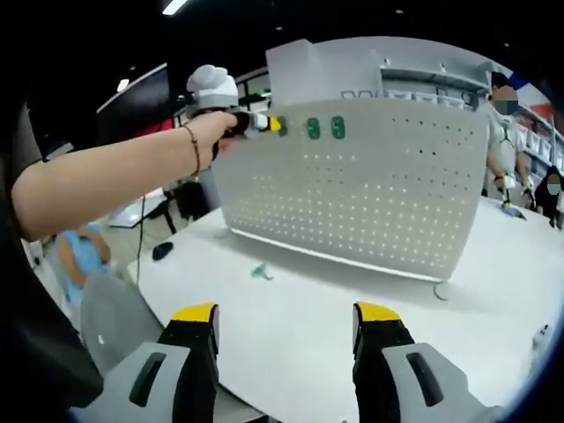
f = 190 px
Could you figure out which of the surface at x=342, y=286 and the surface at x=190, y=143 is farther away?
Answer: The surface at x=342, y=286.
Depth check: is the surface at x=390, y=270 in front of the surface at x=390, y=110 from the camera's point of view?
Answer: Nope.
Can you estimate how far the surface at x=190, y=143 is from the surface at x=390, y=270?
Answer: 46.0 cm.
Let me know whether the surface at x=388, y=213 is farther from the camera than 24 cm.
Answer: Yep.
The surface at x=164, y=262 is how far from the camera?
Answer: 52.4 cm.
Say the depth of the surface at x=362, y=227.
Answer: 37.9 cm.
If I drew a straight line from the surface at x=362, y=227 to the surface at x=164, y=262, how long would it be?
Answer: 60.7 cm.
